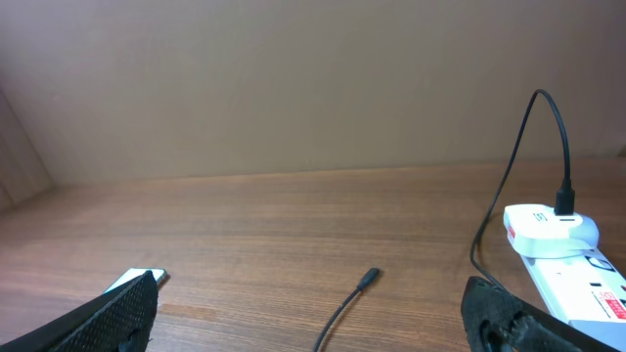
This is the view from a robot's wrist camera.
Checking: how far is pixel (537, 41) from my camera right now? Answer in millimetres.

I'd say 475 mm.

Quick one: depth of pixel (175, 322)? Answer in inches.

About 13.9 in from the camera.

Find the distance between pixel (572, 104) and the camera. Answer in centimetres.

Approximately 49.9 cm.

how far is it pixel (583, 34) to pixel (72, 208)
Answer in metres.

About 1.034 m, straight-line.

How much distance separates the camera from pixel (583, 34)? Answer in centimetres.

45.7 cm from the camera.

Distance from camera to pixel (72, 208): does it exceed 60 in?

No

